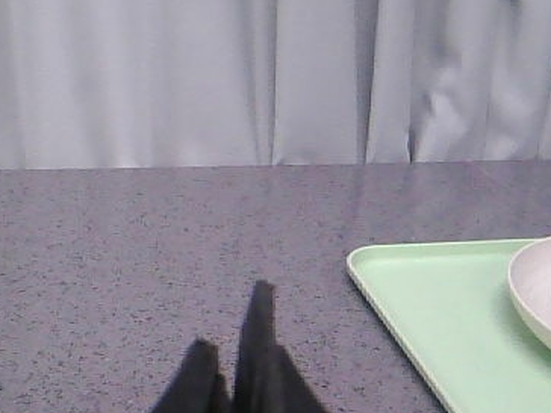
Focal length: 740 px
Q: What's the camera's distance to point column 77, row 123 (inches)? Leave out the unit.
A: 29.5
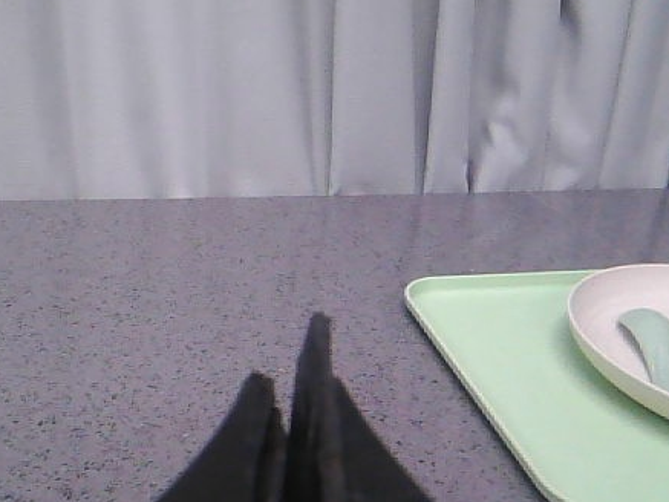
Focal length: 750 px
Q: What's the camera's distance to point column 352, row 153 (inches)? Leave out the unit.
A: 31.6
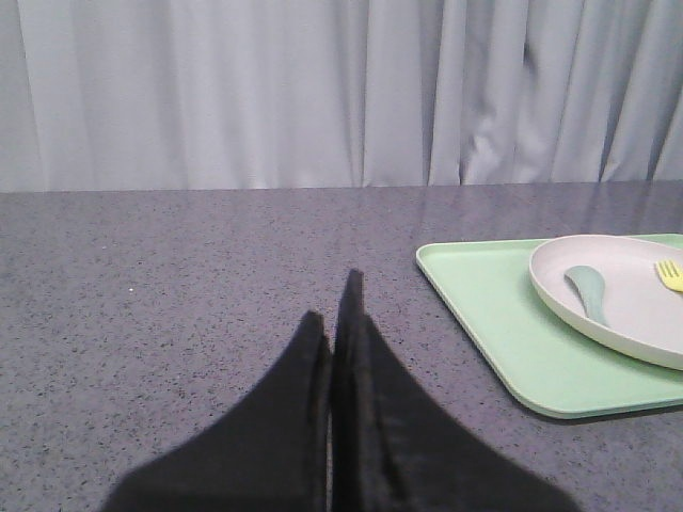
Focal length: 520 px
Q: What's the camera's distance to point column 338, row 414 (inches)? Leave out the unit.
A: 4.1
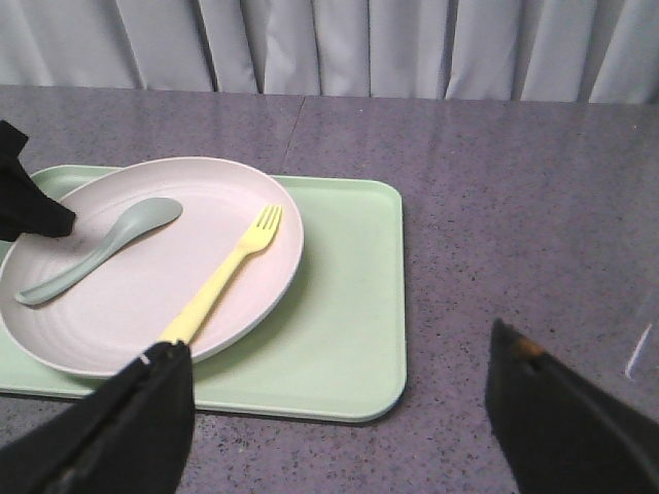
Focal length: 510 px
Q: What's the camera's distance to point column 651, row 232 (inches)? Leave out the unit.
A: 18.1
